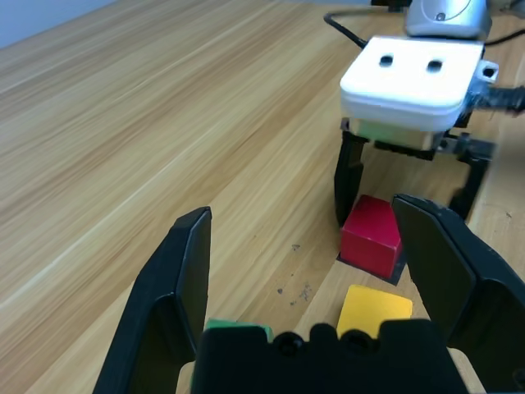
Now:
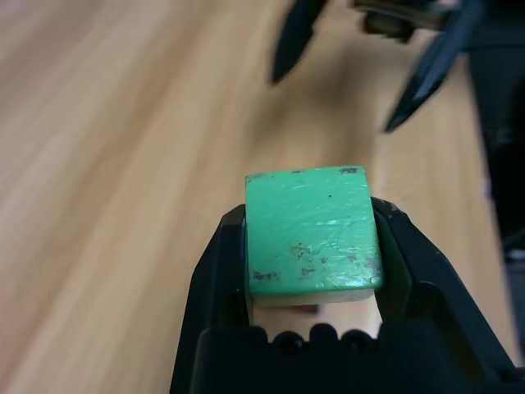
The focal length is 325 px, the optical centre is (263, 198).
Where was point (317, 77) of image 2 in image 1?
hidden
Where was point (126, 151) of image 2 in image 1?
[262, 141]
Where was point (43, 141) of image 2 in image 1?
[206, 126]
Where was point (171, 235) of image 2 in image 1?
[283, 201]
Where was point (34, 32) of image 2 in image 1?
[216, 60]
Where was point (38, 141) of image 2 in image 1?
[202, 125]
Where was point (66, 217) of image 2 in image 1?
[210, 174]
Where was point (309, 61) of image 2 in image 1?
hidden
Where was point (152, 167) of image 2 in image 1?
[279, 154]
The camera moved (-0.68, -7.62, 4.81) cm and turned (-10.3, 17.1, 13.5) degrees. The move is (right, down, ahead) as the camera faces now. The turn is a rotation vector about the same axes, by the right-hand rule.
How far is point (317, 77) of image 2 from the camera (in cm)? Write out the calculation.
Same point in image 1: hidden, so can't triangulate
Estimated depth ≈ 35.2 cm
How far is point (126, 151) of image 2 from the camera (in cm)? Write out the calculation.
Same point in image 1: (262, 141)
Lens distortion: small
Corrected for the turn = (262, 141) rotated by (10.3, -17.1, -13.5) degrees = (137, 88)
Parallax in y = 88 - 151 = -63 px
Pixels from centre = 88 - 198 = -110 px
Depth = (focal length × move down - pixels from centre × move ahead) / parallax = (325 × (-7.62) - (-110) × 4.81) / (-63) = (-2476.5 - (-529.1)) / (-63) = -1947.4 / (-63) = 30.9 cm
